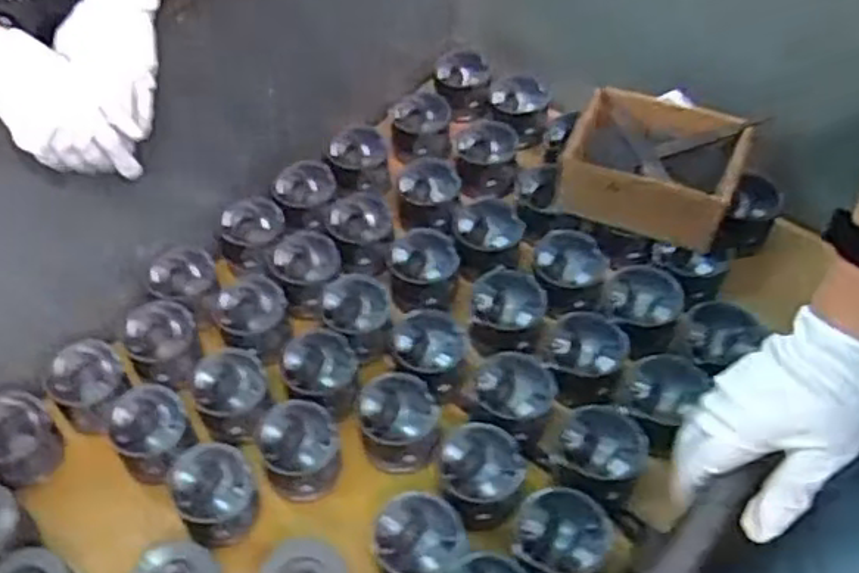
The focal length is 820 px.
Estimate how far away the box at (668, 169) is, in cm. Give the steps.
Endpoints: (566, 141), (735, 192)
True size ~ 22.6 cm
Size in the image = sqrt((735 - 566)**2 + (192 - 141)**2) = 177 px
Depth = focal length * true size / size in the image = 820 * 22.6 / 177 = 104.7 cm
